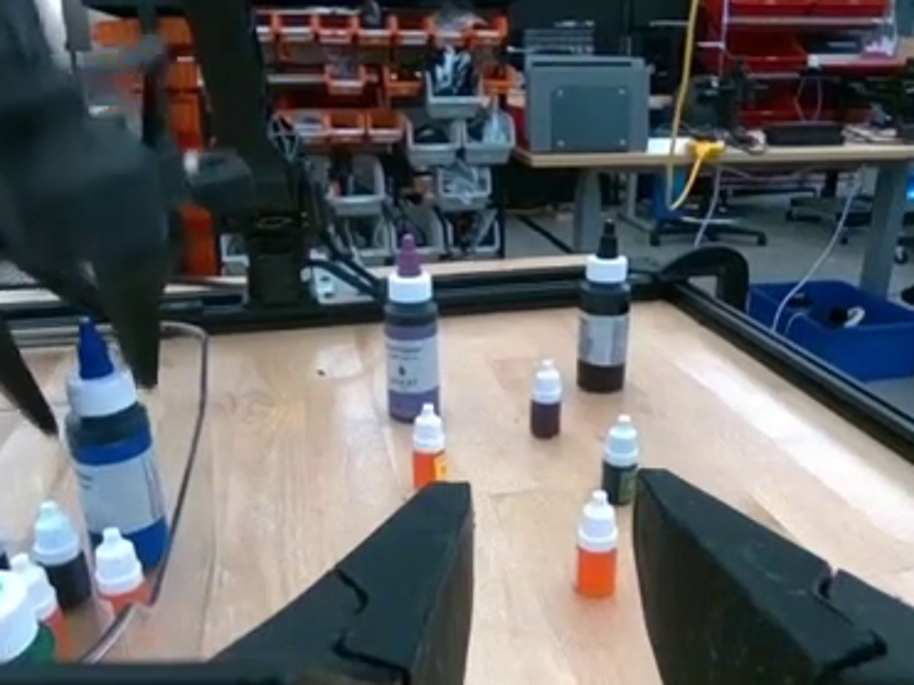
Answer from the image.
would 490 mm of forward travel leave the gripper short of the tiny orange food coloring bottle located at (597, 530)
Return a boolean.
false
In this picture, the tiny orange food coloring bottle located at (597, 530) is left of the gripper or right?
right
In the eye-in-hand camera, how far vertically is the tiny orange food coloring bottle located at (597, 530) from the gripper's approach line?
137 mm down
